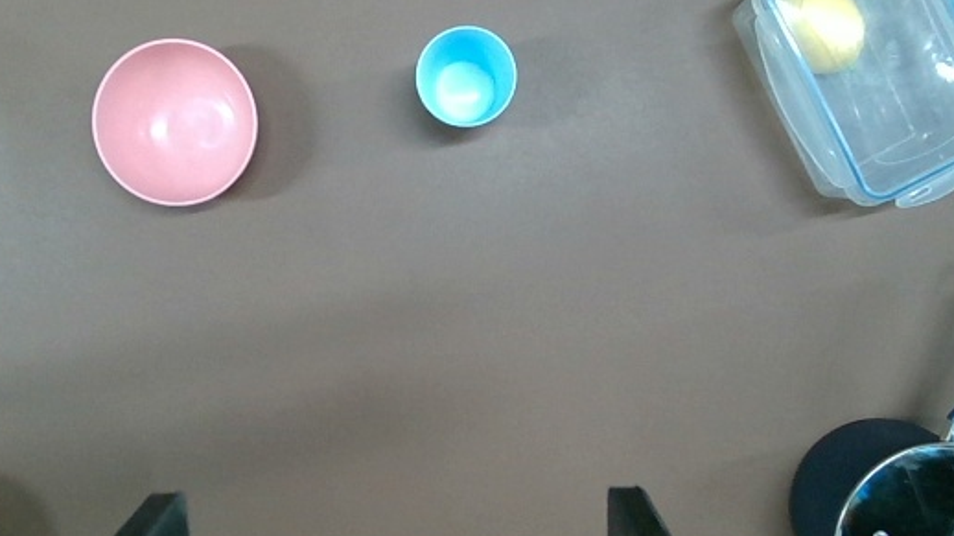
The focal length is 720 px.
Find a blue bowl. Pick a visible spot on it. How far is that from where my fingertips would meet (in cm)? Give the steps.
Where the fingertips would meet: pixel (401, 498), depth ≈ 16.4 cm
Blue bowl: pixel (466, 70), depth ≈ 60.9 cm
Forward = object depth - fingertip depth = 60.9 - 16.4 = 44.5 cm
Right of the fingertips ≈ 2.7 cm
Down from the fingertips ≈ -20.3 cm
Total distance = sqrt(forward^2 + right^2 + down^2) = sqrt(44.5^2 + 2.7^2 + (-20.3)^2) = 49.0 cm
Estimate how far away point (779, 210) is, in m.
0.629
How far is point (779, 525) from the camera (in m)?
0.646
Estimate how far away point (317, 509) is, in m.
0.646
